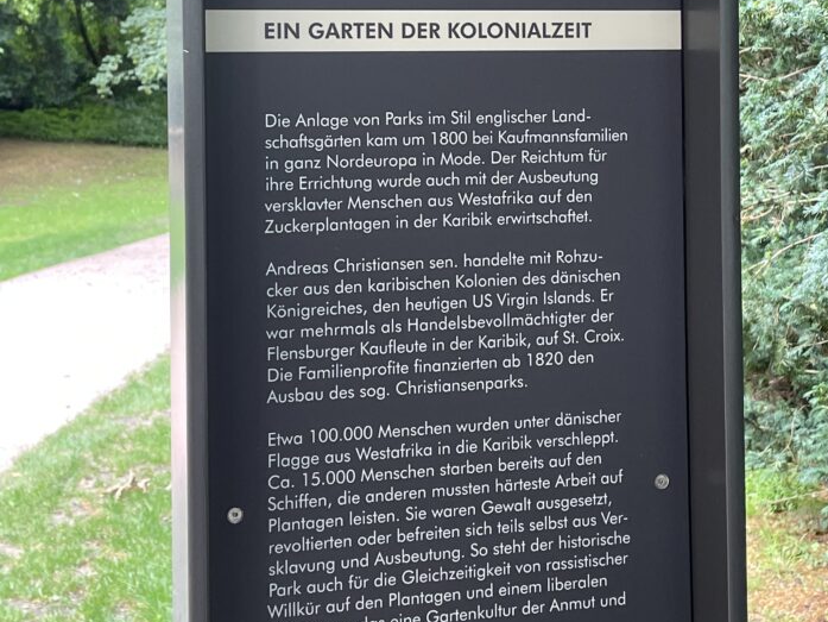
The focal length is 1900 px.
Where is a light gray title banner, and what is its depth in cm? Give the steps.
Position in the image: (443, 31)
Opposite edges: (206, 31), (680, 31)
Apparent size = 680 - 206 = 474 px
Physical size ≈ 39.8 cm
Distance from the camera = focal length × physical size / apparent size = 1900 × 39.8 / 474 = 159.5 cm
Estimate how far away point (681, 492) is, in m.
1.646
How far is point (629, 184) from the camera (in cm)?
163.5
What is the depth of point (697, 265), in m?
1.629
